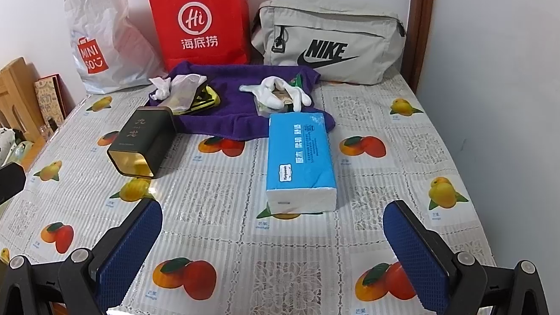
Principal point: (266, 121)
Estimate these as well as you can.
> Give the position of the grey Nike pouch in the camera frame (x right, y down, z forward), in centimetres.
(17.8, -18.8, 55.7)
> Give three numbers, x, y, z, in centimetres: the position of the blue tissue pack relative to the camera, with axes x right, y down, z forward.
(3.5, 6.9, 31.3)
